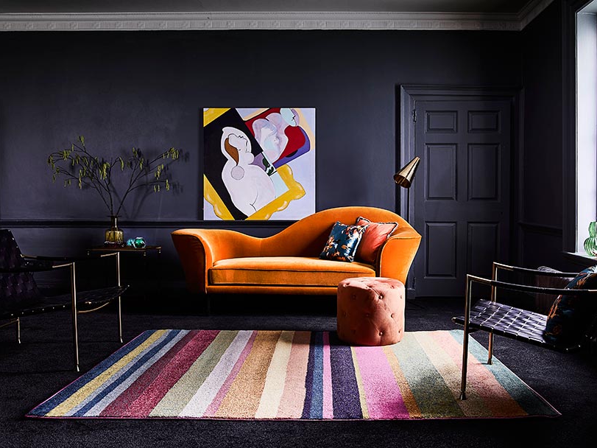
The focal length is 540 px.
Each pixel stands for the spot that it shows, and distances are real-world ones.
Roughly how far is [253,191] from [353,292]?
2.28 metres

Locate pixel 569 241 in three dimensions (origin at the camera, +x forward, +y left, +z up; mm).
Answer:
(4221, -2119, -135)

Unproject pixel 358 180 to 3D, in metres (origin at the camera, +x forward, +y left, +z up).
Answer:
(5.66, -0.63, 0.46)

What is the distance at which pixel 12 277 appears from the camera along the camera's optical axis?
3.44 meters

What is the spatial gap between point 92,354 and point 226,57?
3450 mm

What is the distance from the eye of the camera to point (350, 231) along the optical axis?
4.88 m

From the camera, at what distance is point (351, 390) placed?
2823 millimetres

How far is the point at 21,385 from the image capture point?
292 cm

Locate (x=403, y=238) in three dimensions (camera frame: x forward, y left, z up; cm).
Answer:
(447, -86, -12)

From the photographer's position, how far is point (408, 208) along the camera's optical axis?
5.63 metres

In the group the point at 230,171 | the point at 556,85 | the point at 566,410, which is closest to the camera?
the point at 566,410

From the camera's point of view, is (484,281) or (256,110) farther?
(256,110)

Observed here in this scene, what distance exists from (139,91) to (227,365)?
3.60 metres

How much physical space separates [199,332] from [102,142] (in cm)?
275

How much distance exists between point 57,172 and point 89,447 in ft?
13.8

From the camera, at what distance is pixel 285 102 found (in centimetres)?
566

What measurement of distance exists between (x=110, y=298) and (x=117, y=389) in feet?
2.27

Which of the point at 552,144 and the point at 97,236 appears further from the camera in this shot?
the point at 97,236

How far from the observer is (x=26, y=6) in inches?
216

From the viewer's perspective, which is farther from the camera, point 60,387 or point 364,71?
point 364,71

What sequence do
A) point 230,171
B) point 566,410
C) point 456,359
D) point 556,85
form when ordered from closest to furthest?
1. point 566,410
2. point 456,359
3. point 556,85
4. point 230,171

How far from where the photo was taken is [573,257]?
13.4 feet

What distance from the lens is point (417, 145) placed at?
18.4 feet
